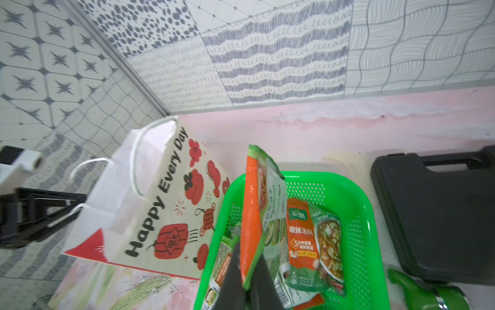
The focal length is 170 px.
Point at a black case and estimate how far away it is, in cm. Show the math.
Position in the image: (437, 207)
Endpoints: (432, 155), (432, 281)
Size in the image = 281 − 155 = 126 px
True size ≈ 20.6 cm
Depth = focal length × true size ÷ size in the image = 170 × 20.6 ÷ 126 = 27.8 cm
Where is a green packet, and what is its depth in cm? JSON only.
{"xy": [225, 249], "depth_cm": 31.1}
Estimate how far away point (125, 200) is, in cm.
30.7
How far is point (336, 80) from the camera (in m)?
0.540
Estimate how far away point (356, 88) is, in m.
0.544
